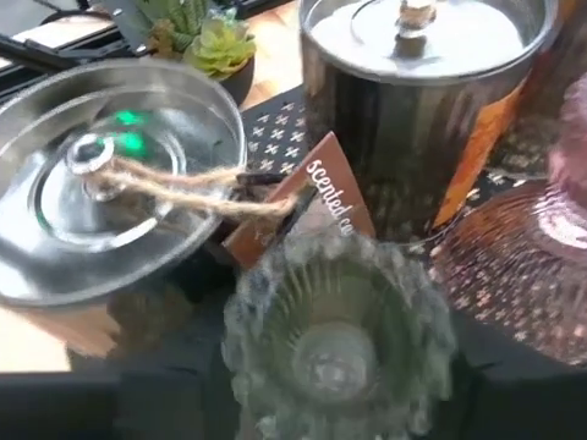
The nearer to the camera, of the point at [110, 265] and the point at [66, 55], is the point at [110, 265].
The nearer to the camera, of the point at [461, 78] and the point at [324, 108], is the point at [461, 78].
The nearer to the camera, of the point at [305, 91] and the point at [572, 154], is the point at [572, 154].
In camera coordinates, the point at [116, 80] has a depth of 11.7cm.
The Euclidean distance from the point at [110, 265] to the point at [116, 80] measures 6.1cm.
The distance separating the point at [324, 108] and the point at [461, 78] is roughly 4.2cm.
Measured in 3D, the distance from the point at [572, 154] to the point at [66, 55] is 52.7cm.
